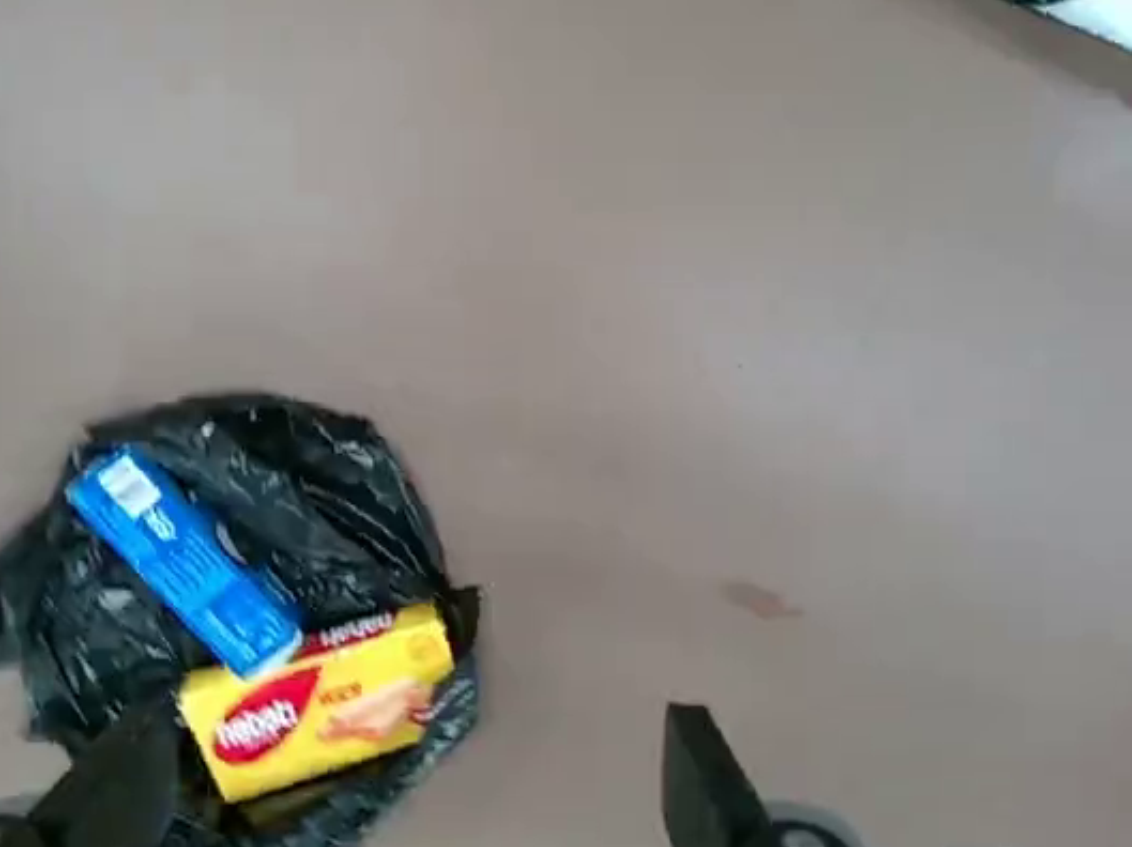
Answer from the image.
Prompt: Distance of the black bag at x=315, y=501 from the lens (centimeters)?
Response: Looks like 59 centimeters.

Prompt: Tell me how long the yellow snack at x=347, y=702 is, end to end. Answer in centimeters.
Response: 20 centimeters, roughly.

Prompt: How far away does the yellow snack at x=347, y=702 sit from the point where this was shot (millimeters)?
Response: 617 millimeters from the camera.

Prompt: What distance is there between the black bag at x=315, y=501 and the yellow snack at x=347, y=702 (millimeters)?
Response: Estimated: 156 millimeters.

